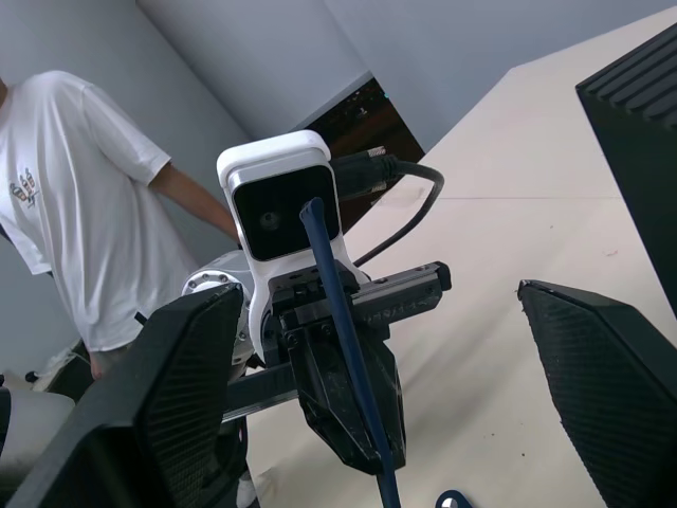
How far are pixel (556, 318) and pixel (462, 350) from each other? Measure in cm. Straight line: 25 cm.
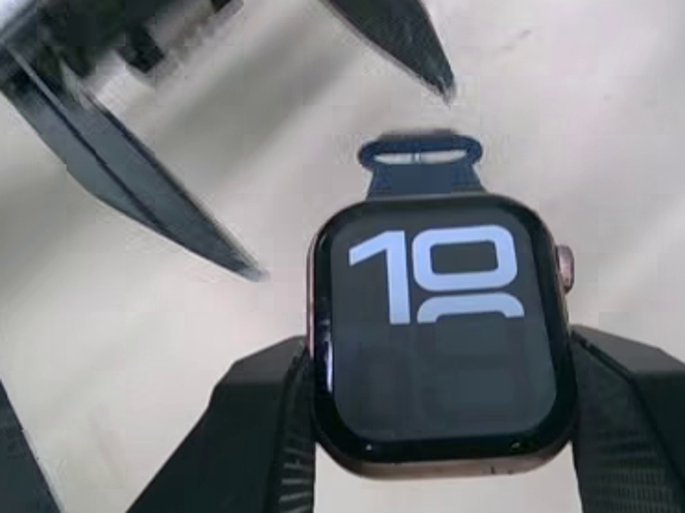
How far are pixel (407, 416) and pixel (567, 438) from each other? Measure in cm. Straight line: 2 cm.
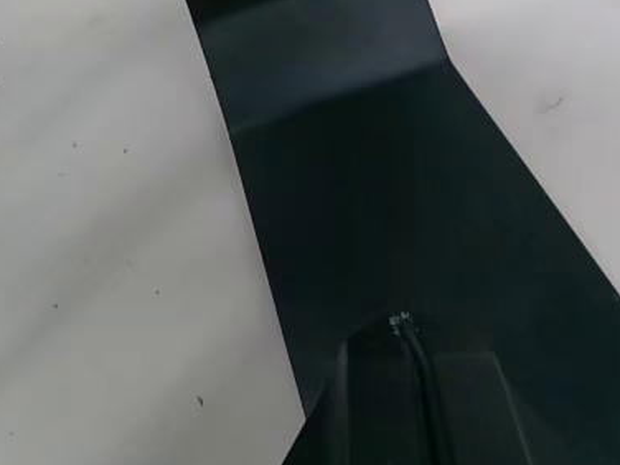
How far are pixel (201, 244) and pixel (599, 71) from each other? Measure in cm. Straight line: 9 cm.
